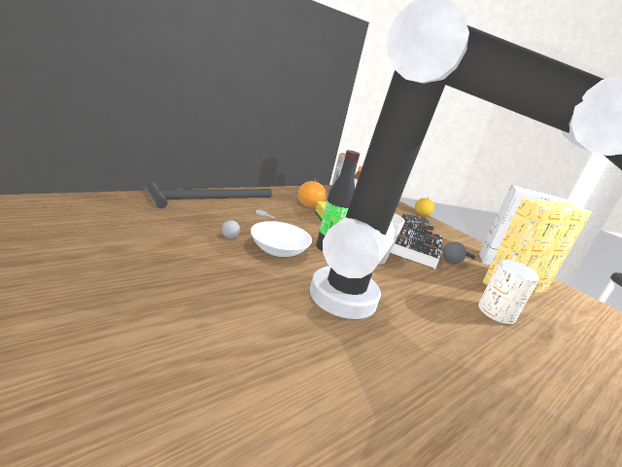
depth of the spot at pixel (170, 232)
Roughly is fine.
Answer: 30in
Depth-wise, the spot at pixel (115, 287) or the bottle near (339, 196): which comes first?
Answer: the spot at pixel (115, 287)
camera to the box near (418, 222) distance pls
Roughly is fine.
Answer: 43in
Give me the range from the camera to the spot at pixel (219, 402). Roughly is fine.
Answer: 17in
